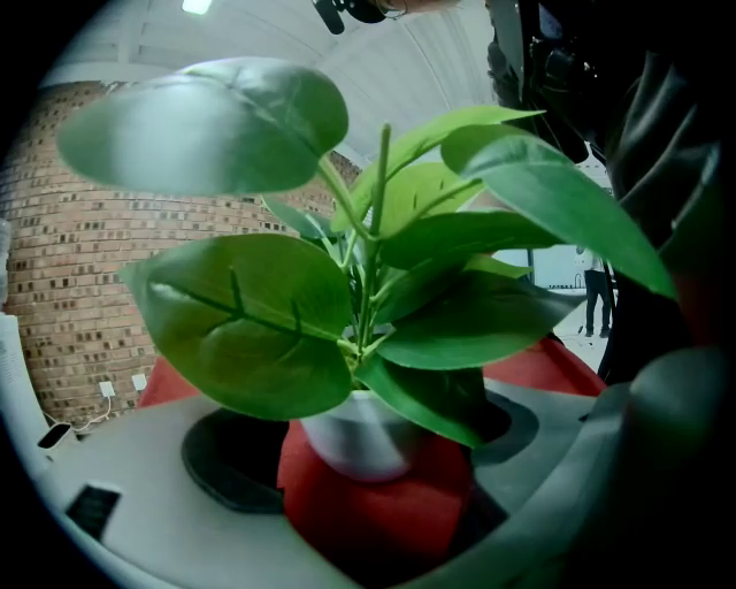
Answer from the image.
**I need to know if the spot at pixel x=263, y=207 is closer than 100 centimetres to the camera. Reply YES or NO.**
NO.

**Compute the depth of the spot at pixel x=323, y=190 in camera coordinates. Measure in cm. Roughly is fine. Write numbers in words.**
One hundred eighty-eight centimetres.

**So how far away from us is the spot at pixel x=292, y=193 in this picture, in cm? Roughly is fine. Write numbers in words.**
One hundred fifty-four centimetres.

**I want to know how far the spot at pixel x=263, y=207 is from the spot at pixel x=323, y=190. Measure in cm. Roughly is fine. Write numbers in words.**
Eighty-two centimetres.

